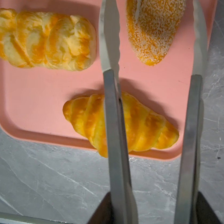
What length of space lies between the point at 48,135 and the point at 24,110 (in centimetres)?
4.6

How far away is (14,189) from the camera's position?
33.5 cm

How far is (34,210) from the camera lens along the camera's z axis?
13.35 inches

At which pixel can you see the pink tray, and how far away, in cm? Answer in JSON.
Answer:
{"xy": [39, 103], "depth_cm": 28.2}

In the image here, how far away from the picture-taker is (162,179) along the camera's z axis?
0.28 metres

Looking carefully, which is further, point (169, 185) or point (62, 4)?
point (169, 185)

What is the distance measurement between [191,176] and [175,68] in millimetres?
174

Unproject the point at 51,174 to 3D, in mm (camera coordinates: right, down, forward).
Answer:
(-87, 88, 314)

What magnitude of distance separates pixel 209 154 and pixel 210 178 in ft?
0.12

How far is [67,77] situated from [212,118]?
208 millimetres

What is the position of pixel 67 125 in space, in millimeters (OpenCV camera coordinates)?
(-59, 16, 282)

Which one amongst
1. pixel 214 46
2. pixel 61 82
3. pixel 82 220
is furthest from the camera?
pixel 82 220

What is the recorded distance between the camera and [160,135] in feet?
0.74

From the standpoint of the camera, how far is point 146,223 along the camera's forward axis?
0.30m

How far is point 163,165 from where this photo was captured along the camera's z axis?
269mm

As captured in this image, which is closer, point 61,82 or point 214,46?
point 214,46

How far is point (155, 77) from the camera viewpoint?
234 millimetres

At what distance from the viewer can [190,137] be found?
84 millimetres
